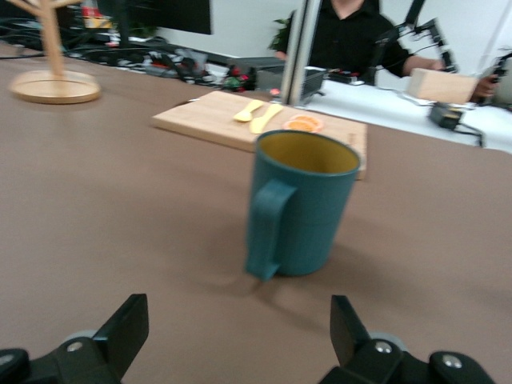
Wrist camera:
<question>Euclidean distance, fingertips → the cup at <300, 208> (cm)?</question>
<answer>8.3 centimeters</answer>
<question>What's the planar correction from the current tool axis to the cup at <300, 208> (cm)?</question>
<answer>right 3.9 centimeters, up 4.9 centimeters</answer>
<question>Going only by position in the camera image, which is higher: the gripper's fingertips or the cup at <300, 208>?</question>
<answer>the cup at <300, 208></answer>
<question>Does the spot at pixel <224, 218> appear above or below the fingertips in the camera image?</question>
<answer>above</answer>
